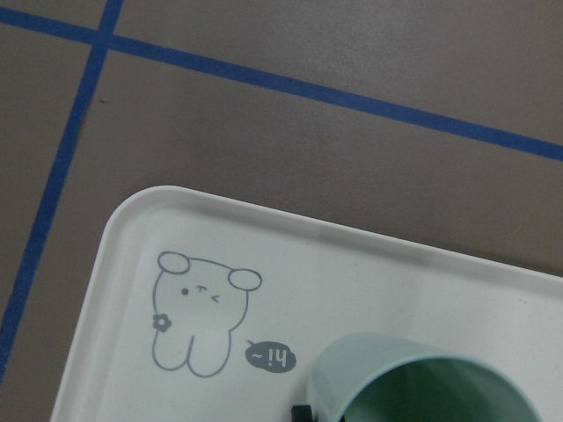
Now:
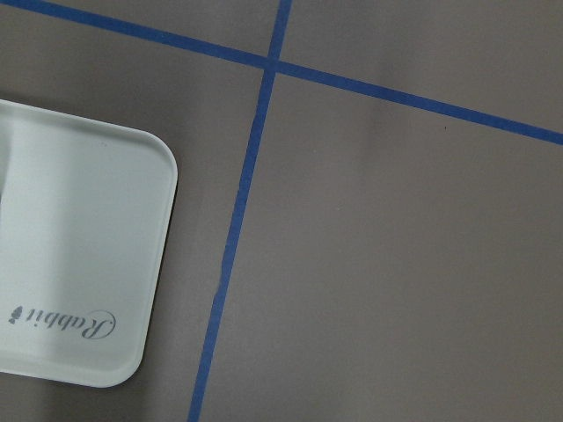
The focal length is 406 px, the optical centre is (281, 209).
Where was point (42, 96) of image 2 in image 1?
[440, 234]
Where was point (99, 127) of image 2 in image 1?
[521, 278]
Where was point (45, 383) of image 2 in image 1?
out of view
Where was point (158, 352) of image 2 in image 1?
out of view
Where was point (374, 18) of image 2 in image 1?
out of view
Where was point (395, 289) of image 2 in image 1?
out of view
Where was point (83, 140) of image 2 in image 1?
[498, 295]
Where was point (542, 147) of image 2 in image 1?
out of view
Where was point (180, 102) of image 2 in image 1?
out of view
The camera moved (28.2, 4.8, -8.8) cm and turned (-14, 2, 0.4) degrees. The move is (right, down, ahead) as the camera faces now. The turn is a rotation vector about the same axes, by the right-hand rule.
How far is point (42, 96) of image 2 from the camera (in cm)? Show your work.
In image 1: (440, 234)
Lens distortion: small
Corrected for the turn = (440, 234) rotated by (14, -2, -0.4) degrees = (426, 133)
Shift in x = 426 - 42 = 384 px
Pixels from centre = 426 - 281 = 145 px
Depth = (focal length × move right - pixels from centre × move ahead) / shift = (406 × 28.2 - 145 × (-8.8)) / 384 = (11449.2 - (-1276)) / 384 = 12725.2 / 384 = 33.1 cm
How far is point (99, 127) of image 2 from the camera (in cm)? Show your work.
In image 1: (521, 278)
Lens distortion: small
Corrected for the turn = (521, 278) rotated by (14, -2, -0.4) degrees = (500, 176)
Shift in x = 500 - 99 = 401 px
Pixels from centre = 500 - 281 = 219 px
Depth = (focal length × move right - pixels from centre × move ahead) / shift = (406 × 28.2 - 219 × (-8.8)) / 401 = (11449.2 - (-1927.2)) / 401 = 13376.4 / 401 = 33.4 cm
